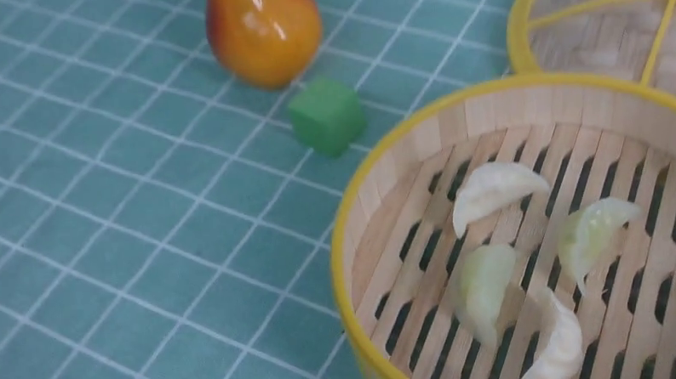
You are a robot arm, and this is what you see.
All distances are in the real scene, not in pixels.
Euclidean the point at <159, 229>–the point at <453, 311>: 21.9 centimetres
more distant: the point at <414, 35> or the point at <62, 289>: the point at <414, 35>
the point at <472, 157> depth estimate: 46.2 centimetres
the point at <472, 157> distance from the point at <112, 191>: 25.4 centimetres
the point at <414, 35>–the point at <77, 252> distance: 28.6 centimetres
